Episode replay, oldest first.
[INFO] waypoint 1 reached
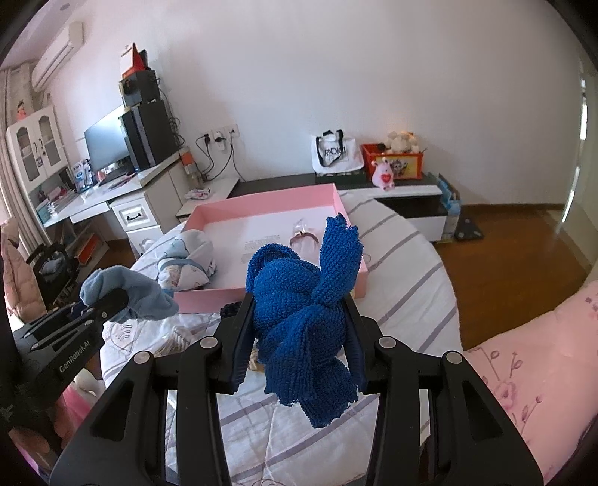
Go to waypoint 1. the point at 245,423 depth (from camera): 162 millimeters.
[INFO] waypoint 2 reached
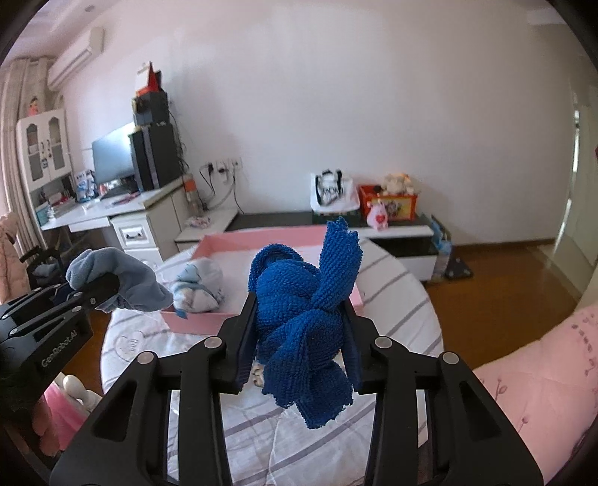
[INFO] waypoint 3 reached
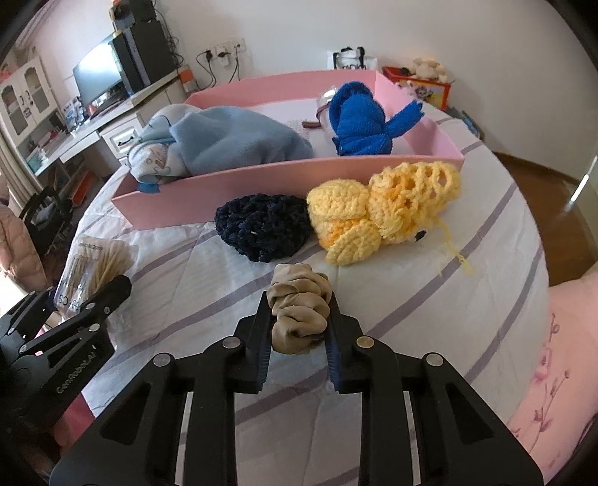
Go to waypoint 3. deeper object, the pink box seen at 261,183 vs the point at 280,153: The point at 280,153.
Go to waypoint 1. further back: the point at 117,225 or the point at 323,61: The point at 117,225.
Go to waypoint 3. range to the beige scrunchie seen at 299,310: 99 millimeters.
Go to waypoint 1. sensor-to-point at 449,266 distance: 1130 millimeters.
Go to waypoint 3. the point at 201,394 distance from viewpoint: 57 millimeters.
